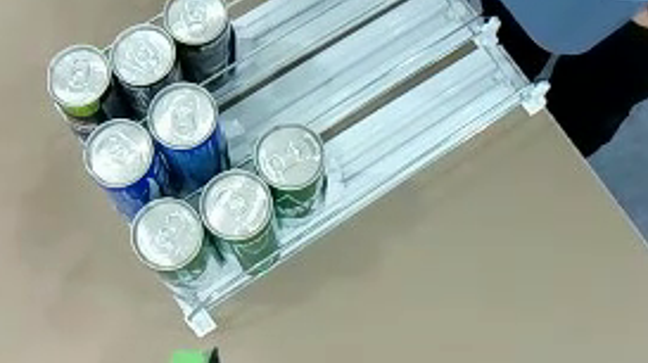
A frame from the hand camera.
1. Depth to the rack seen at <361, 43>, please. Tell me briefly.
0.793 meters, roughly.
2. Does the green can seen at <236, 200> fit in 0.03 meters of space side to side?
No
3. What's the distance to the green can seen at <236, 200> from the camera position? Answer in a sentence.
The camera is 0.594 meters from the green can seen at <236, 200>.
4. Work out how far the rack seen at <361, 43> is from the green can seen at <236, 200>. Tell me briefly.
Straight line: 0.250 meters.
